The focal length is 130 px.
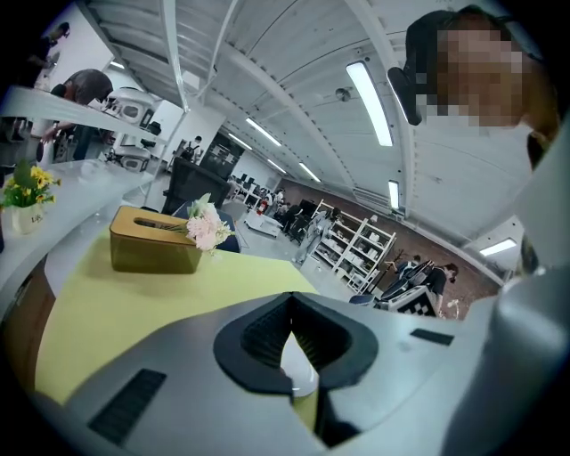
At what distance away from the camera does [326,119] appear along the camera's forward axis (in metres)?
2.193

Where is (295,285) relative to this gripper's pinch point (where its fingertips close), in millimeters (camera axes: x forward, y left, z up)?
(456, -25, -206)

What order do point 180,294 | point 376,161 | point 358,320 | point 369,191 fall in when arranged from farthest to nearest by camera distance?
point 369,191
point 376,161
point 180,294
point 358,320

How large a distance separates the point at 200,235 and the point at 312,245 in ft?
9.264

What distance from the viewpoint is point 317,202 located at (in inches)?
193.45

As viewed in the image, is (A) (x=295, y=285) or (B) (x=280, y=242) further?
(B) (x=280, y=242)

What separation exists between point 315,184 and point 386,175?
260.6cm

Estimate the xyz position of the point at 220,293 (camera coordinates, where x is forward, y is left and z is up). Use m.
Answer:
(0.310, 0.176, -0.175)

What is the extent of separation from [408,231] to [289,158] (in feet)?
15.083

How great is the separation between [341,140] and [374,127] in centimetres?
137.3

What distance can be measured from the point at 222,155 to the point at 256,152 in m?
1.276

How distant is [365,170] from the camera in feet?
10.088

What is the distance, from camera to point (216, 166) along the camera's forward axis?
4411mm

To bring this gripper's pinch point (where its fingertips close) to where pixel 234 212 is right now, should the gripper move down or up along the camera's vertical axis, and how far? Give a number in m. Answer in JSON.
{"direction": "up", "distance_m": 0.234}

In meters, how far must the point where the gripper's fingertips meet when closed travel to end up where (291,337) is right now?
0.274

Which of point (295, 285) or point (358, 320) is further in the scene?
point (295, 285)

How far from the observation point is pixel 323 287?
277.0 cm

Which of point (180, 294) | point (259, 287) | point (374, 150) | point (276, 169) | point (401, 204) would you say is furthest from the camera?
point (276, 169)

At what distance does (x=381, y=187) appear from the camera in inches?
130.03

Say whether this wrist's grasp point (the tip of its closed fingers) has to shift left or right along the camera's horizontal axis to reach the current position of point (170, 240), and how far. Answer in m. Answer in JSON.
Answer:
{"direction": "left", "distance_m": 0.254}

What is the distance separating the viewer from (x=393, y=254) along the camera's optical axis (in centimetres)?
332.5

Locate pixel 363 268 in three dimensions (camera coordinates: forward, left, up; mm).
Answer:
(3575, -2242, -1230)

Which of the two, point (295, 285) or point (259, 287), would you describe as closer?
point (259, 287)

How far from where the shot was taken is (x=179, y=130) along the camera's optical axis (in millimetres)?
3079

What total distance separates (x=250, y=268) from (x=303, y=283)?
0.276 metres

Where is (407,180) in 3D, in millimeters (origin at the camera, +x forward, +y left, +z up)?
(2000, -2290, 893)

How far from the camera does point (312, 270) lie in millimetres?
2917
